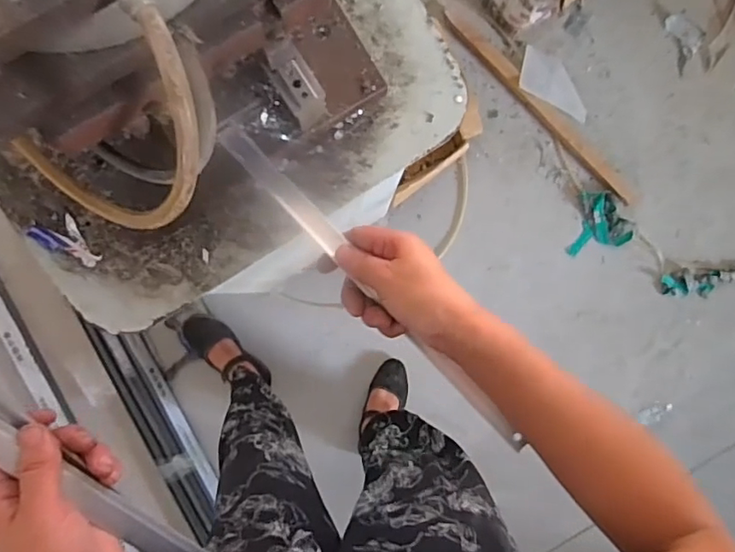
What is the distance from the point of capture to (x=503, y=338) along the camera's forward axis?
0.373 m

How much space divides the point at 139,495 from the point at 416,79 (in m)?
1.224

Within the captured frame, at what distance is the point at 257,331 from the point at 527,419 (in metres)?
1.074

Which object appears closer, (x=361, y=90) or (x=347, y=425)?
(x=361, y=90)

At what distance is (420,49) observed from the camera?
53.6 centimetres

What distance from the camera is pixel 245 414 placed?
1.017 metres

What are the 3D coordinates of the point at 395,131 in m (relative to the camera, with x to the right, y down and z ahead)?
(0.028, -0.135, 0.533)

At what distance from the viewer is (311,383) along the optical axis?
1.400 meters

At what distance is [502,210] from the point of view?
4.707 ft

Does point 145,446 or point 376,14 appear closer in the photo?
point 376,14

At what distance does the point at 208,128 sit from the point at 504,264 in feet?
3.897

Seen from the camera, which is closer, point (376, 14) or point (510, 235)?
point (376, 14)

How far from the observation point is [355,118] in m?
0.531

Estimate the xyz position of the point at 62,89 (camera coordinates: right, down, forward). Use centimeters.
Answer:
(-15.8, -9.6, 31.3)

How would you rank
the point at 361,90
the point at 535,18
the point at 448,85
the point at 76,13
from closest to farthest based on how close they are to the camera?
the point at 76,13, the point at 361,90, the point at 448,85, the point at 535,18

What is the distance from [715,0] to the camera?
4.793ft

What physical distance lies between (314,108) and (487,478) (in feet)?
4.523

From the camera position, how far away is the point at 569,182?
1.439 metres

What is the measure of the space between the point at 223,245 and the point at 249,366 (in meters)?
0.768

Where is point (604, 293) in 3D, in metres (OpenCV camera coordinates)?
(0.648, 0.049, 1.444)

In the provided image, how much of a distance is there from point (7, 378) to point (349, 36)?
4.239 feet

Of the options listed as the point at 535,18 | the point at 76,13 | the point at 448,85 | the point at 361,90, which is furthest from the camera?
the point at 535,18

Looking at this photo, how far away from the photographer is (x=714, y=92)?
1.498 m
